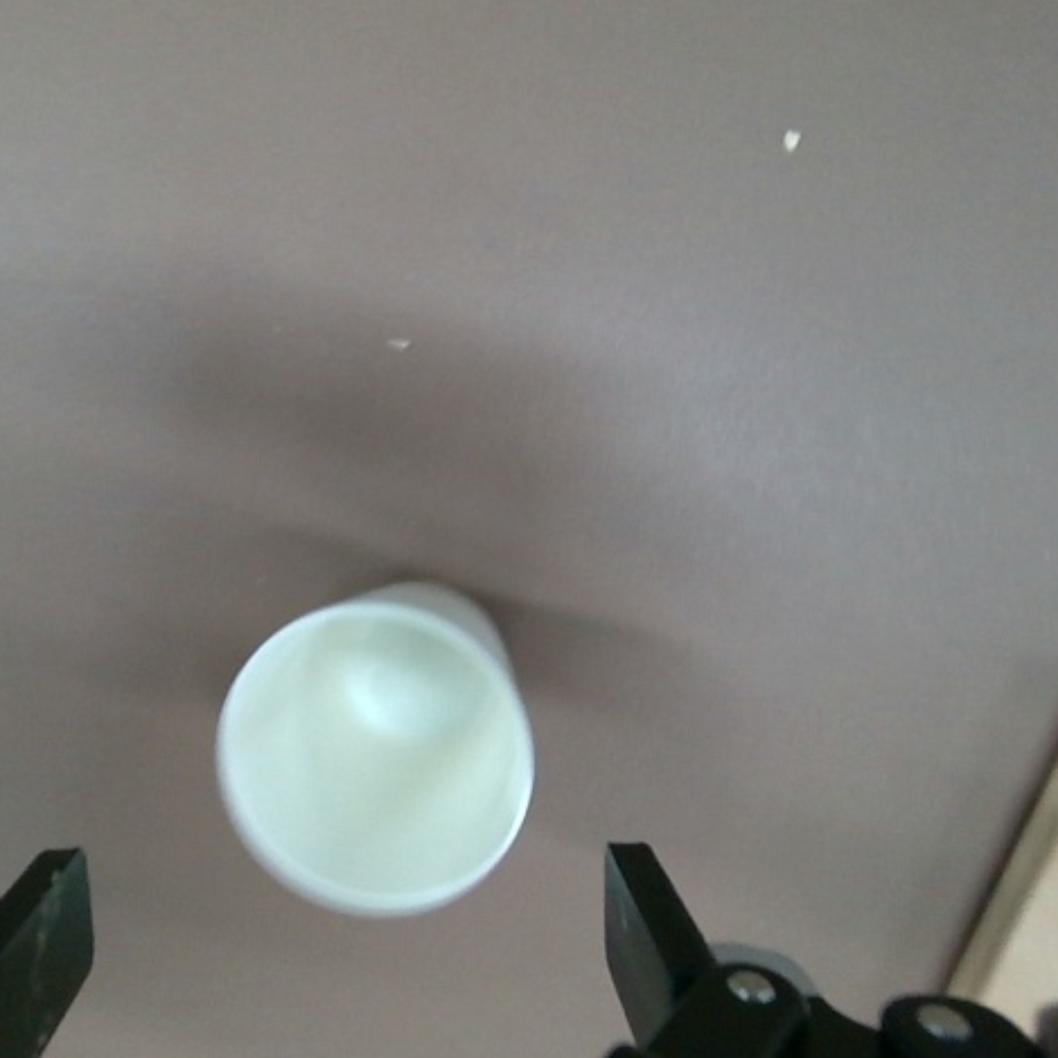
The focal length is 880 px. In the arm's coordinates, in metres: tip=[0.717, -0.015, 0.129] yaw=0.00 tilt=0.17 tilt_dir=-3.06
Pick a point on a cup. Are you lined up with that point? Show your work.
Cup: at (377, 750)
Where the gripper would land: (434, 673)
Gap right in the picture ≈ -0.017 m
Gap up in the picture ≈ -0.022 m
Picture right, in the arm's axes = (cos(yaw), sin(yaw)) = (cos(0.00), sin(0.00)) = (1.000, 0.000)
Picture up, in the arm's axes = (-sin(yaw), cos(yaw)) = (0.000, 1.000)
Move = gap right × picture right + gap up × picture up = -0.017 × (1.000, 0.000) + (-0.022) × (0.000, 1.000) = (-0.017, -0.022) m
Goal = tip + move = (0.717, -0.015) + (-0.017, -0.022) = (0.700, -0.037) m
Distance to move = √((-0.017)² + (-0.022)²) = 0.028 m
Lined up (within 0.02 m)? 0.028 ≥ 0.02, so no
